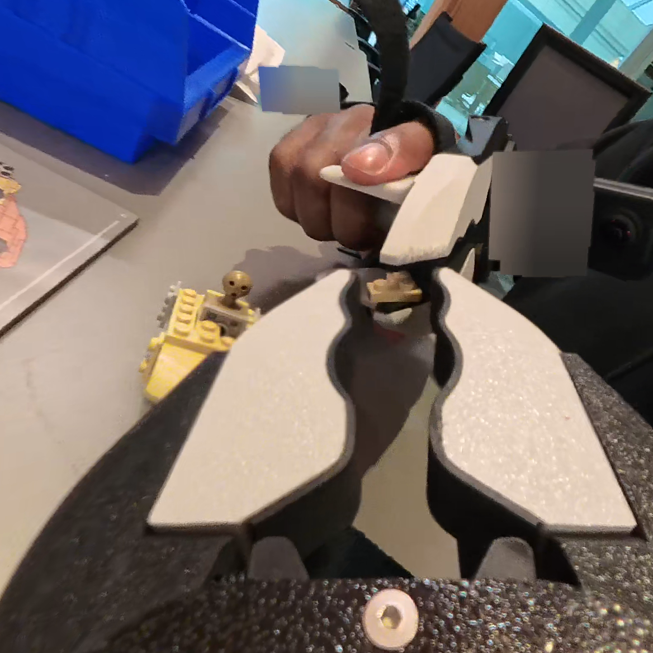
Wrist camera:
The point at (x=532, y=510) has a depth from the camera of 6.1 centimetres.
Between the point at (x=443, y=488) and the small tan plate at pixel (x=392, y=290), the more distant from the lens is the small tan plate at pixel (x=392, y=290).
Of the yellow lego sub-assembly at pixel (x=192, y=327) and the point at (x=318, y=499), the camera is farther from the yellow lego sub-assembly at pixel (x=192, y=327).
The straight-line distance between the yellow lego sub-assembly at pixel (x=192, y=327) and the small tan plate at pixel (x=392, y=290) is 6.9 centimetres.
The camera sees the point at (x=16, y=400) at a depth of 17.2 centimetres.
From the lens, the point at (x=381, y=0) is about 15.1 centimetres away.
